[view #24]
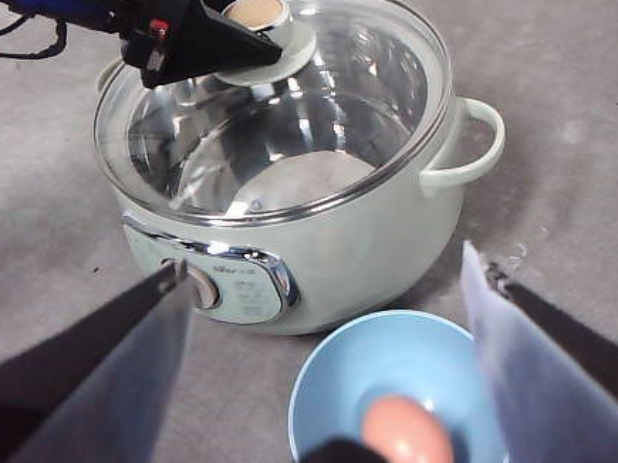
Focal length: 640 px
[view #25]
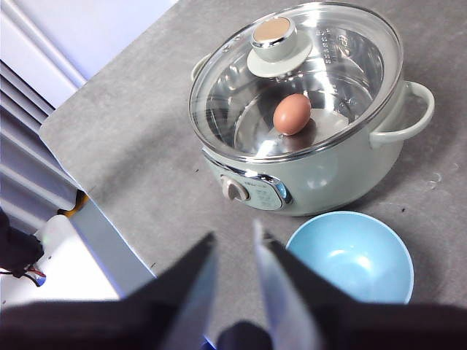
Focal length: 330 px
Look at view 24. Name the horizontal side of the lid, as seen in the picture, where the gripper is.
right
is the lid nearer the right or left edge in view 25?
right
